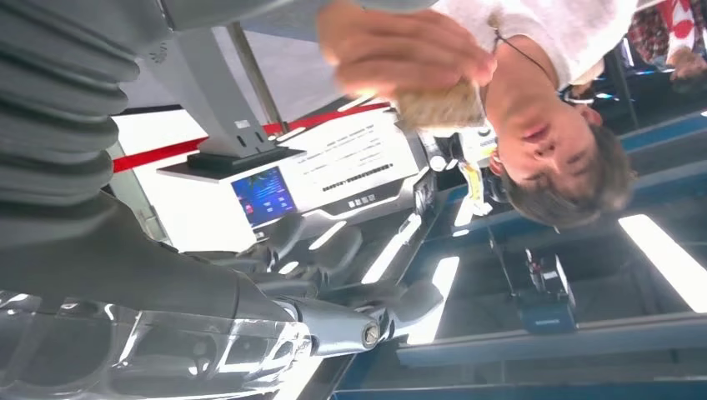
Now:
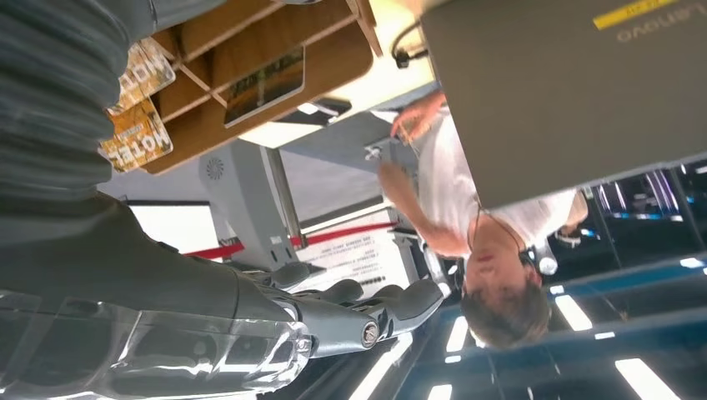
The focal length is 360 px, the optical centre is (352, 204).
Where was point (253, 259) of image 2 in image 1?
[217, 147]
